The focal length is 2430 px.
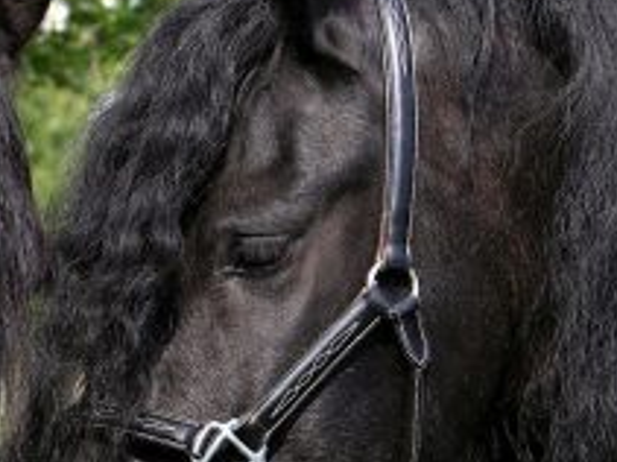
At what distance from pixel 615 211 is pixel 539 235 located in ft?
0.40

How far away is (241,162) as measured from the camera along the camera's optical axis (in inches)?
117

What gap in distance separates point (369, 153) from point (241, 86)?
0.18 m

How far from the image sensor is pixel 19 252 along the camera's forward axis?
2755 mm

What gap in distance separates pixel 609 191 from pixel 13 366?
0.75 m

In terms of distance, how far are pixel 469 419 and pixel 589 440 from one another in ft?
0.52

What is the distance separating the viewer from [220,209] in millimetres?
2951

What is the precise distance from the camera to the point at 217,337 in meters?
2.93

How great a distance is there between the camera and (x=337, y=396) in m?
2.93

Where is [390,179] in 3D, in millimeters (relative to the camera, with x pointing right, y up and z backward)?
(98, 61, -2923)

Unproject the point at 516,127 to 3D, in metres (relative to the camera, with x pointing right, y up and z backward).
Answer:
(0.26, 0.13, -3.05)

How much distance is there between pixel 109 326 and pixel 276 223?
9.4 inches

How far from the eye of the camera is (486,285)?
3.00 meters

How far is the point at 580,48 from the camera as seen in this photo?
120 inches

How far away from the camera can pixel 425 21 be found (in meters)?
3.06

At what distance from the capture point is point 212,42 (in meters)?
2.99

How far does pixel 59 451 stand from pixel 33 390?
0.27 ft

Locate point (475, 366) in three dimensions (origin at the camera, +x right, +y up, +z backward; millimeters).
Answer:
(205, -168, -3008)
